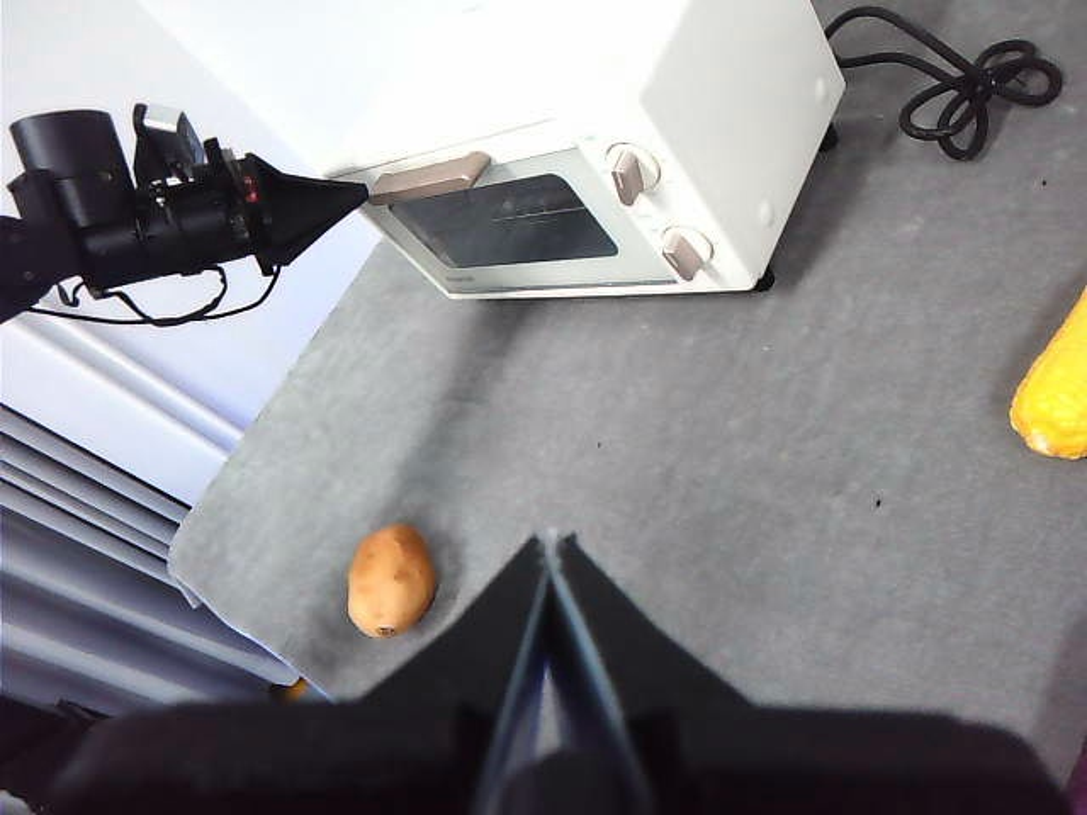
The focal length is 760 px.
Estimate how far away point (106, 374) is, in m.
1.450
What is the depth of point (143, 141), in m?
0.509
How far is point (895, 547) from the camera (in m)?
0.412
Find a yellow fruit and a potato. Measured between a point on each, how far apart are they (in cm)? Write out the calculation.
Yellow fruit: at (1050, 398), depth: about 36.7 cm
Potato: at (391, 578), depth: about 56.2 cm
Offset across the image: about 38.0 cm
Depth offset = 56.2 - 36.7 = 19.5 cm
Total distance = sqrt(offset across the image^2 + depth offset^2) = sqrt(38.0^2 + 19.5^2) = 42.7 cm
